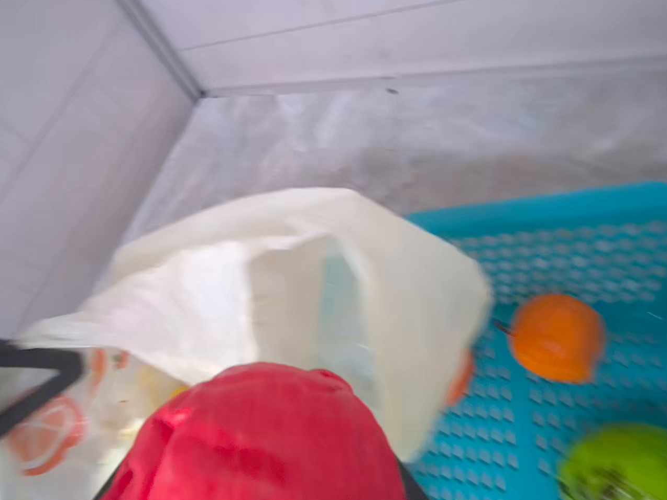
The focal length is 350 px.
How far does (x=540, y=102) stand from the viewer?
433mm

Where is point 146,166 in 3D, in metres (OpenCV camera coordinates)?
(-0.385, -0.159, 0.671)

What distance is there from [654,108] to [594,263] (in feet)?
0.66

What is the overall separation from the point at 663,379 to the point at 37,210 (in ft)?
2.52

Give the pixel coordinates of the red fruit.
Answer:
(260, 462)

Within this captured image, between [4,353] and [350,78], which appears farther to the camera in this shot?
[350,78]

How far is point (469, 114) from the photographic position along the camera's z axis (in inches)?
17.95

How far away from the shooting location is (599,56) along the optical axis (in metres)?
0.42

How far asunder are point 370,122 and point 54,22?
0.51m

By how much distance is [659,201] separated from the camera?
0.24 m

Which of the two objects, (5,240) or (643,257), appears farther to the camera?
(5,240)

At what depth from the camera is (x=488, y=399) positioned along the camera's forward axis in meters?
0.31

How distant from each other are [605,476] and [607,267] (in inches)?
5.01

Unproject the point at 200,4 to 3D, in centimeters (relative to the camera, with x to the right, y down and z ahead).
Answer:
(-20.6, -35.2, 52.3)

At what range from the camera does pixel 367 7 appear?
0.45m

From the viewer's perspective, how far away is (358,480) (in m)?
0.07

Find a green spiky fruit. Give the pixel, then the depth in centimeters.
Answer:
[646,490], 21.1 centimeters

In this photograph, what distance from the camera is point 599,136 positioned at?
1.279 feet
